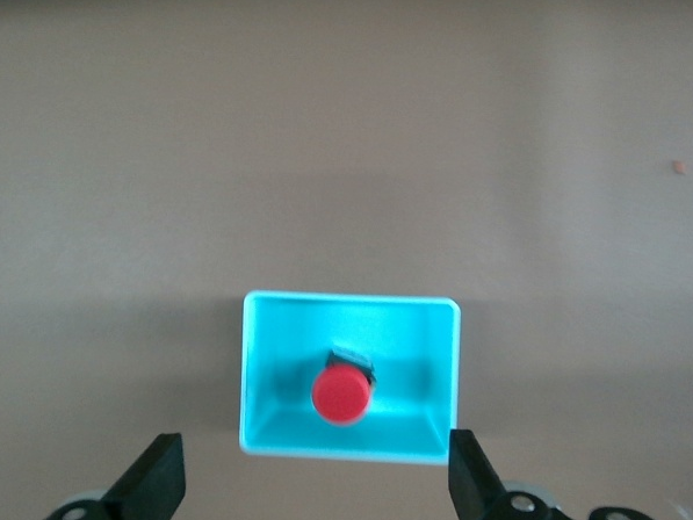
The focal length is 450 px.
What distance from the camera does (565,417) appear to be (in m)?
0.356

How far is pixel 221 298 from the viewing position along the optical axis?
37.5 cm

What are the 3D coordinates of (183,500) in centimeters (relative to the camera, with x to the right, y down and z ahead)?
(-13.6, 20.2, 36.8)

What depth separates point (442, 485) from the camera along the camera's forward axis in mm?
359

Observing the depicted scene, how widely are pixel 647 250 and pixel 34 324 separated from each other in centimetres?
51.4

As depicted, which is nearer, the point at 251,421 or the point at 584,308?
the point at 251,421

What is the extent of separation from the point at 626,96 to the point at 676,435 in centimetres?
27.5

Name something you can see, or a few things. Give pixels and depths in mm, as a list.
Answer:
- box (262, 373): 339 mm
- red button (341, 396): 291 mm

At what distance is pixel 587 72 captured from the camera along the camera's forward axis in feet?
1.204

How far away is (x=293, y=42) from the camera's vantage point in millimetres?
380

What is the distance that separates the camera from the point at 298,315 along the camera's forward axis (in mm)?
373

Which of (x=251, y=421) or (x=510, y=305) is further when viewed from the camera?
(x=510, y=305)

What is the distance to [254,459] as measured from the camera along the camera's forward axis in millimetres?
367

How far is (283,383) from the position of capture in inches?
14.58

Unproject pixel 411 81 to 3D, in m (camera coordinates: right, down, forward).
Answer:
(0.054, -0.147, 0.374)

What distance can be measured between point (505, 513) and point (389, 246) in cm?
27.9

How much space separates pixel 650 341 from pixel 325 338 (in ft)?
0.859

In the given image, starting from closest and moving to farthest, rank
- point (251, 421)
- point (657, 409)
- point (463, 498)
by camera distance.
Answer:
point (463, 498), point (251, 421), point (657, 409)
